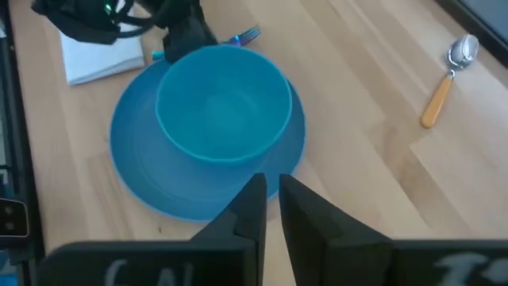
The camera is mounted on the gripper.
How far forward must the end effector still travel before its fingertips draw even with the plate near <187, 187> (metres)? About 0.187 metres along the axis.
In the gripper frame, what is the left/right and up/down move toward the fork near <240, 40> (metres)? To center the fork near <240, 40> on the tool axis, the gripper moves 0.036 metres to the left and 0.065 metres up.
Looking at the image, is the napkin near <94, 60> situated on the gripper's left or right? The napkin near <94, 60>? left.
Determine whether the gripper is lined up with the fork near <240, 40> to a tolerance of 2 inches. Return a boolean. False
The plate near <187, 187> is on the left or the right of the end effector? My answer: left.
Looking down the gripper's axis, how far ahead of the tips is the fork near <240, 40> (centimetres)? That'd be 36.2 centimetres.
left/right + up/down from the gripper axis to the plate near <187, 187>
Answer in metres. To center the plate near <187, 187> on the tool axis, the gripper moves 0.095 metres to the left and 0.108 metres down.
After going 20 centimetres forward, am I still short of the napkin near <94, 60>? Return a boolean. True
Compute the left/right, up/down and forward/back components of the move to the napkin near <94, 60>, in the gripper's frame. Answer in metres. Move 0.258 metres to the left, 0.036 metres up and 0.314 metres forward.
